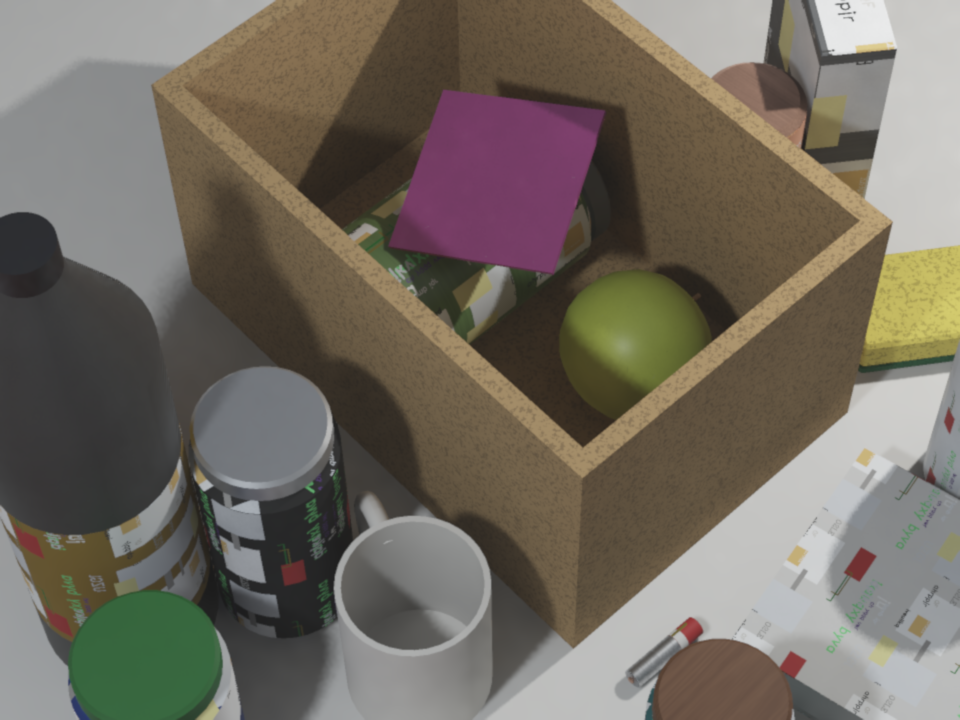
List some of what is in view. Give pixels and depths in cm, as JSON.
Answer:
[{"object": "bottle", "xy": [89, 440], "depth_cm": 93.5}, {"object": "tile", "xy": [498, 181], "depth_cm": 114.5}]

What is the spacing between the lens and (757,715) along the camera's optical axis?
0.991m

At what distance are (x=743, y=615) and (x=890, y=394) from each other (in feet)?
0.507

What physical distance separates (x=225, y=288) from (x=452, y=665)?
0.892 ft

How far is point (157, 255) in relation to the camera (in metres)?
1.264

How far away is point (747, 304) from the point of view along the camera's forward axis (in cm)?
119.4

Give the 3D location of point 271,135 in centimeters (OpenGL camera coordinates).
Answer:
(-10.9, 11.7, -119.4)

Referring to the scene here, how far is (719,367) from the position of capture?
1.022 meters

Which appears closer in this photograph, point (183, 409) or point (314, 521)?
point (314, 521)

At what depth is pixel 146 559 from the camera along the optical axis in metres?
1.031

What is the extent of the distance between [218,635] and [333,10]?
33.4cm

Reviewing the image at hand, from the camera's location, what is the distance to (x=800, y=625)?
3.621ft

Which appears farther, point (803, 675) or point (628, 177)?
point (628, 177)

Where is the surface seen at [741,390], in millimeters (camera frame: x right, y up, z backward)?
(121, -14, -1063)

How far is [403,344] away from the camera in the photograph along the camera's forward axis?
3.475 feet

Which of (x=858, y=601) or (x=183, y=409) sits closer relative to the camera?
(x=858, y=601)

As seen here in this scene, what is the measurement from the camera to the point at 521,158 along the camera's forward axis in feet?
3.760

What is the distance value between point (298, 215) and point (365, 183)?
22.2cm
